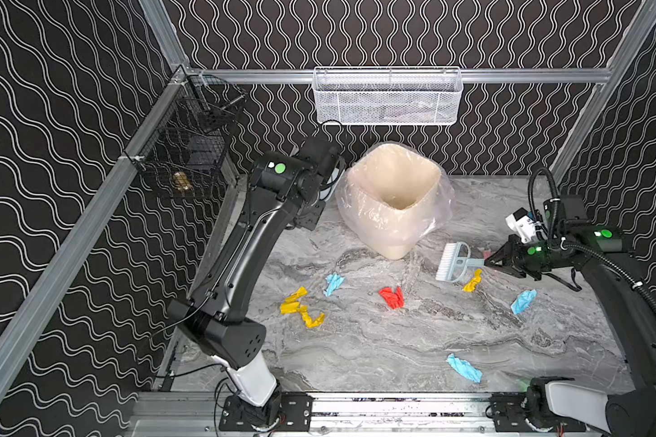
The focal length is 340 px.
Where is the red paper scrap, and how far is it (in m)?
(394, 298), 0.913 m
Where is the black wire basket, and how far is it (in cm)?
(183, 148), 94.5 cm
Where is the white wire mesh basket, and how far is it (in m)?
(405, 96), 1.041 m
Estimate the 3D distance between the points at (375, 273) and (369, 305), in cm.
10.1
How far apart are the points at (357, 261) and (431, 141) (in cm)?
48.7
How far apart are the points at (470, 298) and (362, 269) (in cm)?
31.7
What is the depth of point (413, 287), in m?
0.96
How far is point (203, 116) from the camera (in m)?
0.95
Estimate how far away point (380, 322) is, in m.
0.90
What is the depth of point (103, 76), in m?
0.67
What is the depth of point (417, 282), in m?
0.97
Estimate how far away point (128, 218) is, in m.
0.74
